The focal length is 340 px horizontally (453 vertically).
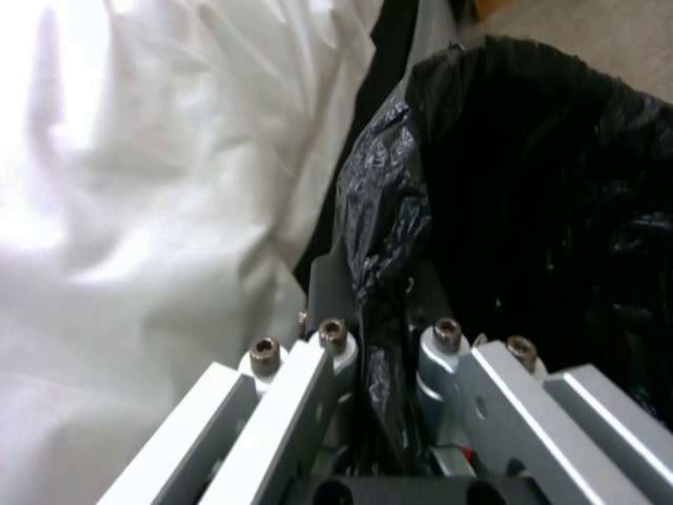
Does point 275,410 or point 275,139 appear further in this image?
point 275,139

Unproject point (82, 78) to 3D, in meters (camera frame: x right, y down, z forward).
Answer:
(-0.144, -0.074, 0.194)

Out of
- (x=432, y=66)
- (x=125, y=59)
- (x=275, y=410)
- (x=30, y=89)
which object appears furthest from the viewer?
(x=125, y=59)

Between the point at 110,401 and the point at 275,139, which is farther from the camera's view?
the point at 275,139

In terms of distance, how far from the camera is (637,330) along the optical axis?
0.637 ft

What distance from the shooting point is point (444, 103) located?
5.52 inches

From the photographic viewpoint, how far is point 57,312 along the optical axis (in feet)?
0.502

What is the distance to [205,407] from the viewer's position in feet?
0.244

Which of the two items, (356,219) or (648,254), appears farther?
(648,254)

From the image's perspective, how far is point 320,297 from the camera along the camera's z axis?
11.0 centimetres

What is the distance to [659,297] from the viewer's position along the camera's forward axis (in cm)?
18.3

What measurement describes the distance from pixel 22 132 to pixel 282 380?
181 millimetres

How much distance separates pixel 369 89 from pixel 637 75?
466mm

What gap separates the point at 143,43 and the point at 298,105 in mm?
148

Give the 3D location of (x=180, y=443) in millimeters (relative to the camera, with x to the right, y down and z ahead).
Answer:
(-30, 29, 67)

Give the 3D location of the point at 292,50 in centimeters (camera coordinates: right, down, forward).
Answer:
(-4.2, -15.1, 34.2)

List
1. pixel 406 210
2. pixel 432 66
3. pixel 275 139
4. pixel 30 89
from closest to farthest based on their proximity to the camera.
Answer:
pixel 406 210, pixel 432 66, pixel 30 89, pixel 275 139

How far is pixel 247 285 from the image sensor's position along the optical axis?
0.226m

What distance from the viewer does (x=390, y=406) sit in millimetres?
94

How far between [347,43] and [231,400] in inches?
15.89

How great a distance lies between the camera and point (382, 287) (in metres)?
0.107

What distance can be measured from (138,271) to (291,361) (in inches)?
5.26

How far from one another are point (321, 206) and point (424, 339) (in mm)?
281
